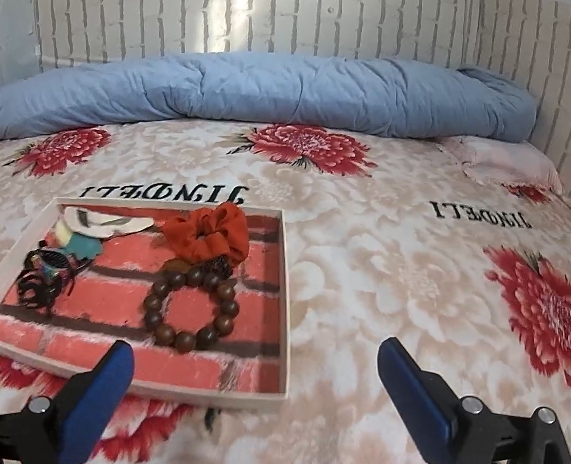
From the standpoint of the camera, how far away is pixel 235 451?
18.6 centimetres

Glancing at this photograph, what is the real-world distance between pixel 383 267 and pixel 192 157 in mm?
387

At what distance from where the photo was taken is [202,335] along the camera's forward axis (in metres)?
0.25

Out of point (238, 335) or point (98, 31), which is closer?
point (238, 335)

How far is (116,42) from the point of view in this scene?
885mm

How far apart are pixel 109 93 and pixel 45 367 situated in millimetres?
708

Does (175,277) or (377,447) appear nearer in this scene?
(377,447)

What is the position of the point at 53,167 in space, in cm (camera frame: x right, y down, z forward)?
(-47.1, -14.2, 49.6)

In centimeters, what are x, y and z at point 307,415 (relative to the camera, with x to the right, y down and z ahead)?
(2.1, 14.6, 21.6)

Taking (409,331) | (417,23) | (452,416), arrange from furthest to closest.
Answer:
(417,23) > (409,331) > (452,416)

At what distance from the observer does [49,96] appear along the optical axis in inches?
24.52

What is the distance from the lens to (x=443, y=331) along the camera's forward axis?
0.939 ft

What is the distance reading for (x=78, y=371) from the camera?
0.18 meters

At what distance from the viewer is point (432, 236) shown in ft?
1.38

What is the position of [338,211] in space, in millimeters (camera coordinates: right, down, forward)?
(73, -28, 420)

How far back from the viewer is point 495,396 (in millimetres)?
223

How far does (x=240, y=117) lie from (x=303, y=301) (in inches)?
21.59

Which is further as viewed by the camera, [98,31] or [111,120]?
[98,31]

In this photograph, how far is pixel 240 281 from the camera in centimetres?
32.2

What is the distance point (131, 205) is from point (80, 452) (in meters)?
0.36

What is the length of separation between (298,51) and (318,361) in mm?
1082

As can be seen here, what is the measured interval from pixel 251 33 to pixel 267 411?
1135 millimetres

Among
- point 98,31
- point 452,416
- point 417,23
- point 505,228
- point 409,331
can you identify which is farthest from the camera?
point 417,23
